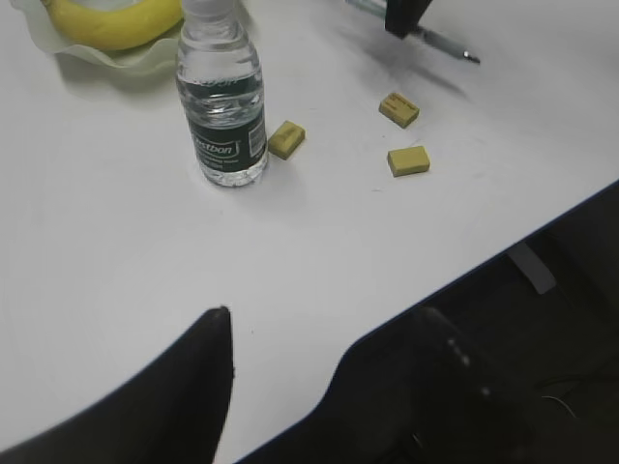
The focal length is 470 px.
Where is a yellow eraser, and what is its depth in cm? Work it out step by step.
Location: (394, 106)
Opposite edges: (384, 99), (413, 119)
Size in pixels = sqrt((413 - 384)^2 + (119 - 99)^2) = 35 px
Actual size ≈ 3.3 cm
Distance = focal length * actual size / size in pixels = 470 * 3.3 / 35 = 44.3 cm
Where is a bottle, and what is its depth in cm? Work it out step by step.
Location: (218, 63)
Opposite edges: (180, 95), (262, 89)
Size in pixels = sqrt((262 - 180)^2 + (95 - 89)^2) = 82 px
Actual size ≈ 5.5 cm
Distance = focal length * actual size / size in pixels = 470 * 5.5 / 82 = 31.5 cm
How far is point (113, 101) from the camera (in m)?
0.442
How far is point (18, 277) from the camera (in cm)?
35.1
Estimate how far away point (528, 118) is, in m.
0.452
